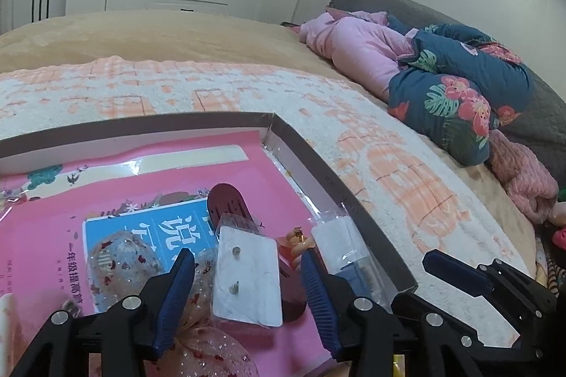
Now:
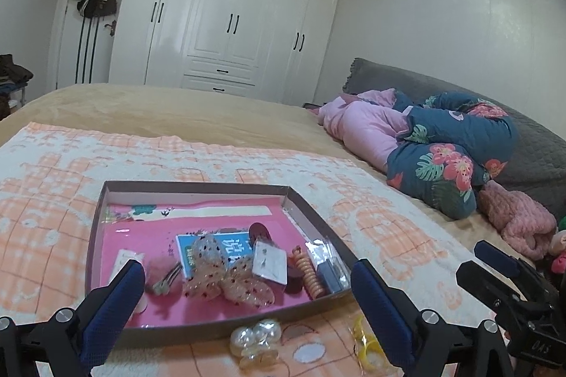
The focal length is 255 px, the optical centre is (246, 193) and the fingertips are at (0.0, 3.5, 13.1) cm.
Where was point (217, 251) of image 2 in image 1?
[143, 264]
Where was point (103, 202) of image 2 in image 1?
out of view
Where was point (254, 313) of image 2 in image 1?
out of view
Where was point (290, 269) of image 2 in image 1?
[285, 280]
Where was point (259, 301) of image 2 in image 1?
out of view
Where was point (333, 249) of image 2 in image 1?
[356, 233]
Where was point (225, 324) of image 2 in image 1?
out of view
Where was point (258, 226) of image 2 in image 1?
[225, 190]
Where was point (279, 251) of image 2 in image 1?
[264, 244]
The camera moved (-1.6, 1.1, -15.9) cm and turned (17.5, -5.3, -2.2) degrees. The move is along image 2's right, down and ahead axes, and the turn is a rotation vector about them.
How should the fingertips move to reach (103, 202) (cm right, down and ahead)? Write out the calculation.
In image 1: out of view, so can't triangulate
Estimated depth ~ 29.7 cm
Right of the camera ~ -18.8 cm
Down from the camera ~ 1.2 cm
From the fingertips = (right, down, depth) - fingertips = (-18.8, 1.2, 29.7) - (0.0, 3.5, 13.1) = (-18.8, -2.3, 16.6) cm
Between the fingers? no
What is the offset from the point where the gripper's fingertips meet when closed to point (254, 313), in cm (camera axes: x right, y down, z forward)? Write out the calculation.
In image 1: out of view, so can't triangulate
Estimated depth ~ 21.0 cm
Right of the camera ~ 0.7 cm
Down from the camera ~ 10.7 cm
From the fingertips = (right, down, depth) - fingertips = (0.7, 10.7, 21.0) - (0.0, 3.5, 13.1) = (0.7, 7.2, 7.9) cm
Between the fingers? no
